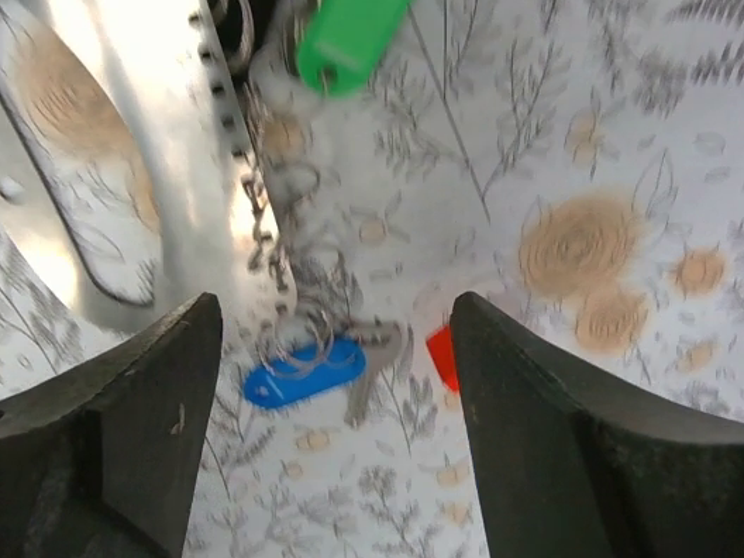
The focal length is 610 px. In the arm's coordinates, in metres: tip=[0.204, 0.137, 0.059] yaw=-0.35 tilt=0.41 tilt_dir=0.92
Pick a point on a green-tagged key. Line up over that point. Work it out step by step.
Green-tagged key: at (360, 9)
Where the gripper would land: (314, 203)
Gap right in the picture: about 0.014 m
Gap up in the picture: about 0.061 m
Picture right, in the arm's axes = (cos(yaw), sin(yaw)) = (cos(-0.35), sin(-0.35)) = (0.939, -0.343)
Picture up, in the arm's axes = (-sin(yaw), cos(yaw)) = (0.343, 0.939)
Move = gap right * picture right + gap up * picture up = 0.014 * (0.939, -0.343) + 0.061 * (0.343, 0.939) = (0.034, 0.052) m
Target = tip + move = (0.204, 0.137) + (0.034, 0.052) = (0.238, 0.189) m
Distance to move = sqrt(0.034^2 + 0.052^2) = 0.062 m
Already lined up (within 0.02 m)? 0.062 >= 0.02, so no
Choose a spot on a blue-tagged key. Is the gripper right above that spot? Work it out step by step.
Blue-tagged key: at (306, 371)
Where the gripper would land: (314, 203)
Gap right in the picture: about -0.005 m
Gap up in the picture: about -0.070 m
Picture right, in the arm's axes = (cos(yaw), sin(yaw)) = (cos(-0.35), sin(-0.35)) = (0.939, -0.343)
Picture up, in the arm's axes = (-sin(yaw), cos(yaw)) = (0.343, 0.939)
Move = gap right * picture right + gap up * picture up = -0.005 * (0.939, -0.343) + (-0.070) * (0.343, 0.939) = (-0.029, -0.064) m
Target = tip + move = (0.204, 0.137) + (-0.029, -0.064) = (0.175, 0.073) m
Distance to move = sqrt((-0.029)^2 + (-0.064)^2) = 0.070 m
Lined up (within 0.02 m)? 0.070 >= 0.02, so no
